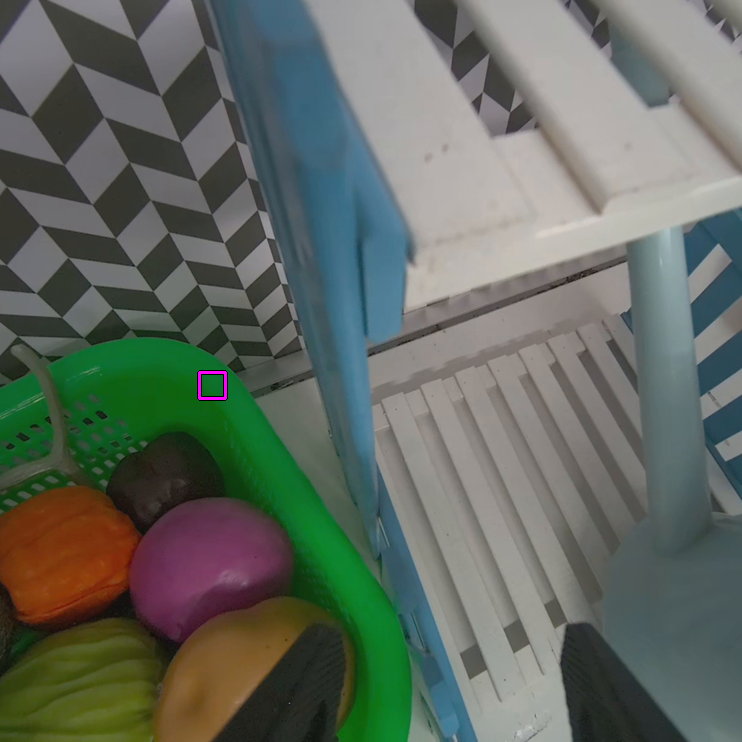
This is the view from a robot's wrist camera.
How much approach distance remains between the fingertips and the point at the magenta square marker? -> 154 millimeters
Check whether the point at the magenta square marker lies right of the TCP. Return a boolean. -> false
